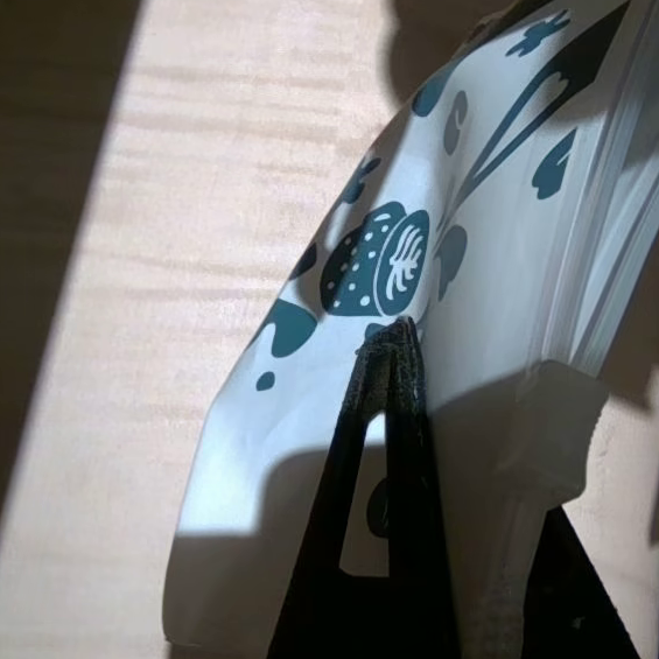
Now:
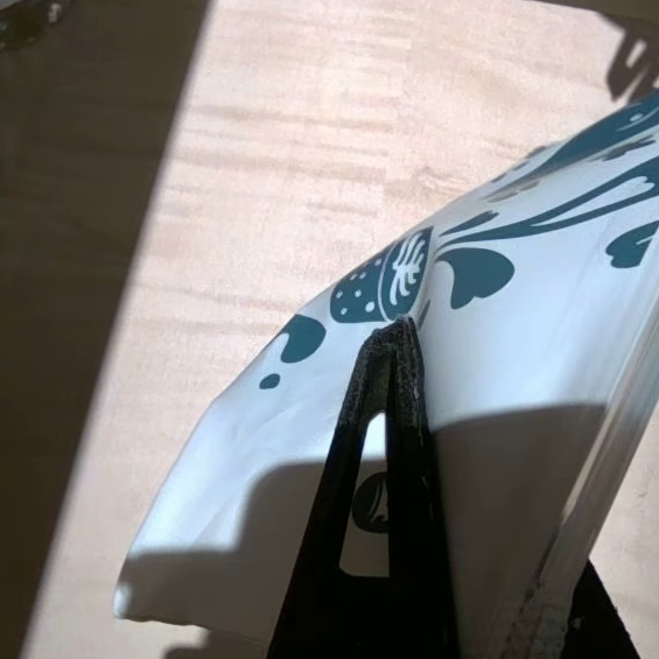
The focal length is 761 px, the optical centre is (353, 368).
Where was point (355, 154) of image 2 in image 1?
[306, 113]
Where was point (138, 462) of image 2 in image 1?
[87, 433]
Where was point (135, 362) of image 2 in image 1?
[83, 331]
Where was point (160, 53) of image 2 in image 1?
[103, 13]
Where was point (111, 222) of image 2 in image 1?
[55, 189]
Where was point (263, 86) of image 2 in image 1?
[210, 46]
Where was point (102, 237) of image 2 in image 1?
[46, 204]
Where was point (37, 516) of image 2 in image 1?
out of view
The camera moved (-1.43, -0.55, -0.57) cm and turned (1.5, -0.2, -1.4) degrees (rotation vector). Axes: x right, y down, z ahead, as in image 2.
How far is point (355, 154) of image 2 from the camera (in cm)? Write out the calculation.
Match in image 1: (306, 113)
Lens distortion: small
Corrected for the turn = (306, 113) rotated by (-1.5, 0.2, 1.4) degrees = (315, 134)
Disparity in x = 315 - 355 = -40 px
Pixels from centre = 315 - 353 = -38 px
Depth = (focal length × move right - pixels from centre × move ahead) / disparity = (761 × (-1.43) - (-38) × (-0.57)) / (-40) = (-1088.23 - 21.66) / (-40) = -1109.89 / (-40) = 27.7 cm
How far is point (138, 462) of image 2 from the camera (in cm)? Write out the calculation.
Match in image 1: (87, 433)
Lens distortion: small
Corrected for the turn = (87, 433) rotated by (-1.5, 0.2, 1.4) degrees = (88, 447)
Disparity in x = 88 - 138 = -50 px
Pixels from centre = 88 - 353 = -265 px
Depth = (focal length × move right - pixels from centre × move ahead) / disparity = (761 × (-1.43) - (-265) × (-0.57)) / (-50) = (-1088.23 - 151.05) / (-50) = -1239.28 / (-50) = 24.8 cm
